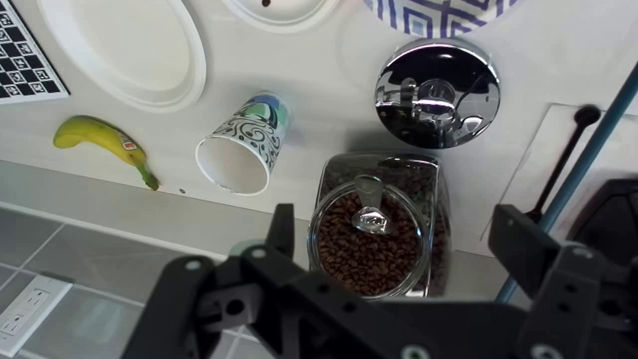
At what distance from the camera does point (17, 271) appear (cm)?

58.8

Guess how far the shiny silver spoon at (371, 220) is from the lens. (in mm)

389

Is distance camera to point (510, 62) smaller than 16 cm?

no

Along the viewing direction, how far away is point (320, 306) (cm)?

8.3

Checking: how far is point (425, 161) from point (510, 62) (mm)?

133

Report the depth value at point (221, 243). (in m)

0.589

